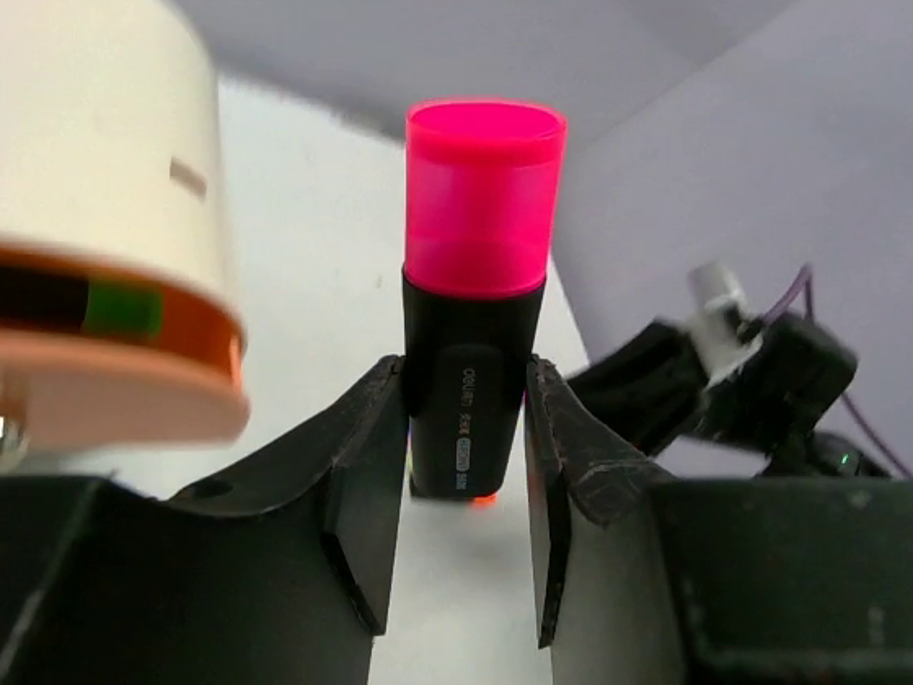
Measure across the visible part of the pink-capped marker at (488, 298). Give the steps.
Actual span ≈ 2.6 cm
Edge pixels: (404, 297), (539, 299)
Span in the image = √((539 − 404)² + (299 − 297)²) = 135 px
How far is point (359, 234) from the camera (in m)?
0.72
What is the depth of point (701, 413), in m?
0.45
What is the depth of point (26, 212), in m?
0.21
